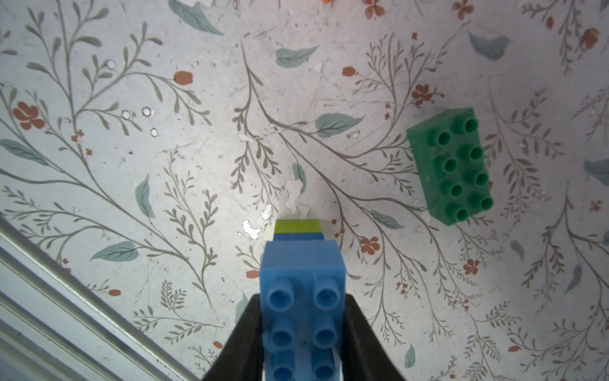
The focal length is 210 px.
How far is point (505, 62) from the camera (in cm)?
13.7
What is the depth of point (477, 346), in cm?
19.6
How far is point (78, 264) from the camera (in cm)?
15.5
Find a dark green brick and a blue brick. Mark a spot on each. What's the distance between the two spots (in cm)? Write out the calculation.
Dark green brick: pixel (445, 139), depth ≈ 12.6 cm
Blue brick: pixel (303, 271), depth ≈ 7.3 cm
Gap across the image ≈ 9.9 cm
Depth gap = 12.6 − 7.3 = 5.3 cm
Straight-line distance = √(gap across the image² + depth gap²) = √(9.9² + 5.3²) = 11.2 cm
